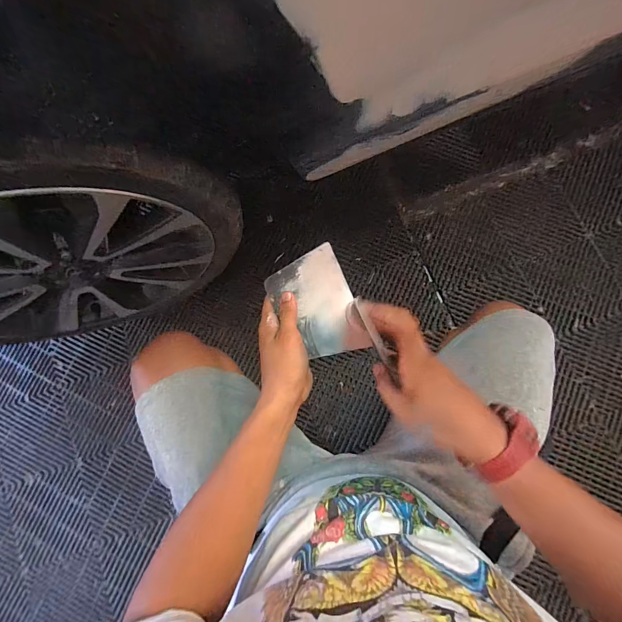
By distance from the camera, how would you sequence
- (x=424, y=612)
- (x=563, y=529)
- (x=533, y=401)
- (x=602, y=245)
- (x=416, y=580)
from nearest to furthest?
(x=424, y=612) < (x=416, y=580) < (x=563, y=529) < (x=533, y=401) < (x=602, y=245)

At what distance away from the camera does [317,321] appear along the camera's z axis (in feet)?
1.361

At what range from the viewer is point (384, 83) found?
537mm

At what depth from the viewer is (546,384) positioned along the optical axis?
487 millimetres

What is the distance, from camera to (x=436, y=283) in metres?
0.851

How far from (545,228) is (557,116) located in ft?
1.037

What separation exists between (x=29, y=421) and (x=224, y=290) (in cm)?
61.0

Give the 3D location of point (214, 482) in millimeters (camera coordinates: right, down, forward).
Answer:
(-103, 182, 351)

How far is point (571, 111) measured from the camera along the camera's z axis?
88.0cm

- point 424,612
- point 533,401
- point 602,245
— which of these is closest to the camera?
point 424,612

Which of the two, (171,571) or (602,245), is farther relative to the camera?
(602,245)

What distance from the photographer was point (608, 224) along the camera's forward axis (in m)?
0.836

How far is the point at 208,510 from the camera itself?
1.131ft

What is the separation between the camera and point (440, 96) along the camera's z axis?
0.488 m

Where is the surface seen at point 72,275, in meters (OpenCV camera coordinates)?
(-0.416, -0.061, 0.577)

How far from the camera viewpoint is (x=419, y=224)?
0.874 metres

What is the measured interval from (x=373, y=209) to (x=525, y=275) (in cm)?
41.8

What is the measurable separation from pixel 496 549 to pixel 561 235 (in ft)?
2.509

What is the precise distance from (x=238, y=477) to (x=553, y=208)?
98.7 centimetres

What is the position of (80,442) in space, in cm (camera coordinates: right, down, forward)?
(-59.0, 33.8, 84.7)

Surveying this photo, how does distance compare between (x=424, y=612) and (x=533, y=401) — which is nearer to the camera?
(x=424, y=612)

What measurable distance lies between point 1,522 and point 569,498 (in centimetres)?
119.5

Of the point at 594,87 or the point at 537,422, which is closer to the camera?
the point at 537,422
